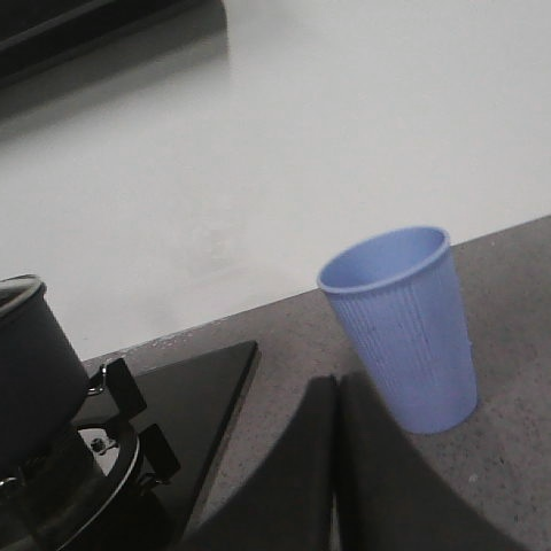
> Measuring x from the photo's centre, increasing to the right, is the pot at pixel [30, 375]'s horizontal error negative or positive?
negative
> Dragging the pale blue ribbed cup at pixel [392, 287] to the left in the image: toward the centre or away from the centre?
toward the centre
